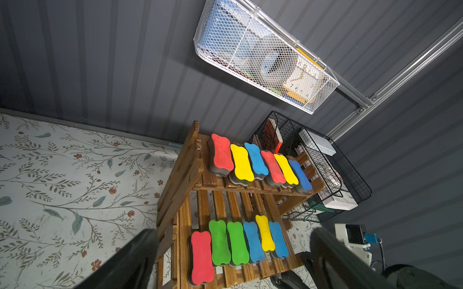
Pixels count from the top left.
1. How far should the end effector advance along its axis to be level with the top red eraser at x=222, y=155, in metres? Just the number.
0.162
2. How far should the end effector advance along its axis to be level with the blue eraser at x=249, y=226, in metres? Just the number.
0.173
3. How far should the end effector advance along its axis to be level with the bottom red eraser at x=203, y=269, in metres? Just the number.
0.081
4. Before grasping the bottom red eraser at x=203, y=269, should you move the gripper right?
No
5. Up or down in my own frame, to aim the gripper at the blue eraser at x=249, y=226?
down
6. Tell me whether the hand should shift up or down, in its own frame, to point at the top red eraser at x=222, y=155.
down
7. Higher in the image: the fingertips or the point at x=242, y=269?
The fingertips
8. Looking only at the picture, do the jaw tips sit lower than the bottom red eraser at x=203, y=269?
No
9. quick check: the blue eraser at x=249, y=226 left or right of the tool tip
right
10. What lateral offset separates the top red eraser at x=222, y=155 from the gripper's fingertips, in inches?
left by 0.5
